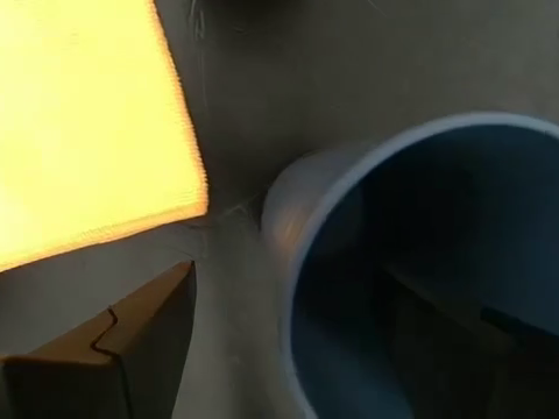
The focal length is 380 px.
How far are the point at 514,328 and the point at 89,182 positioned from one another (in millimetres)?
171

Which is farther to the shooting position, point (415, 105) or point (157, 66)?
point (415, 105)

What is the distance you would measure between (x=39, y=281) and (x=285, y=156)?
14.2 centimetres

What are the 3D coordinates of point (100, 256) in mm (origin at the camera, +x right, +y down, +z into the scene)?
(-92, 24, 186)

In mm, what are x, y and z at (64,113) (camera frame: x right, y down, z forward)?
(-99, -44, 165)

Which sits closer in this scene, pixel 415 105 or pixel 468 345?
pixel 468 345

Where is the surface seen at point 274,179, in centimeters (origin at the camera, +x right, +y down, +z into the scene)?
(-0.3, -1.5, 19.6)

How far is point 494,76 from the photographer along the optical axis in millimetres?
207

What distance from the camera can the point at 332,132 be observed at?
7.75 inches

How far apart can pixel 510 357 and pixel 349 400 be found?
0.173 feet

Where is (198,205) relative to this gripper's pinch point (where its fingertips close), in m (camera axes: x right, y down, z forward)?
(-0.041, -0.022, 0.071)

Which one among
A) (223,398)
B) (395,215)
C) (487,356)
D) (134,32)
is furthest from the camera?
(223,398)

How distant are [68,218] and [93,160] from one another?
0.031 meters

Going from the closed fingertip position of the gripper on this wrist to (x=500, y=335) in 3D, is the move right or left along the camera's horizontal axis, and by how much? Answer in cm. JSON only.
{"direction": "right", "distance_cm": 3.6}

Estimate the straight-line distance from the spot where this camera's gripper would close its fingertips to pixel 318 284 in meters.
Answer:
0.102

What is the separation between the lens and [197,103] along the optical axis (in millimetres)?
182

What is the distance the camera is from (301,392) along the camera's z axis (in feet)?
0.257

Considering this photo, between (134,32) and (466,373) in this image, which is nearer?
(466,373)

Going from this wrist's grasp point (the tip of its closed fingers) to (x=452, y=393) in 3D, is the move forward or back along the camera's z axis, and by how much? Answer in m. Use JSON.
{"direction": "back", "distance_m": 0.038}

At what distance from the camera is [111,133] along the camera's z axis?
170mm

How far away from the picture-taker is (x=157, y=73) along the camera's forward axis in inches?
6.69

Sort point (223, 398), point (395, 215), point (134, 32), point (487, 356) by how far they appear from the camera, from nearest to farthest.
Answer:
1. point (487, 356)
2. point (134, 32)
3. point (395, 215)
4. point (223, 398)

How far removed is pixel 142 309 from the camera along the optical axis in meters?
0.071

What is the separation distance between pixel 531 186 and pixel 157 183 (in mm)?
145

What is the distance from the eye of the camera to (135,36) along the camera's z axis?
0.166m

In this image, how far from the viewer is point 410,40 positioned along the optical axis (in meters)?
0.196

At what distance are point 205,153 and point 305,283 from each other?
0.287ft
